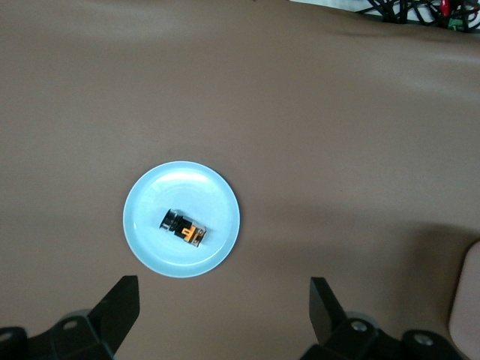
Operator: I need the offset from my fingertips to the light blue plate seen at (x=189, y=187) along my own left/right, up/down and forward/back axes. Round it.
Robot: Relative to the gripper's fingertips, the light blue plate is positioned 8 cm left, 3 cm up and 32 cm forward.
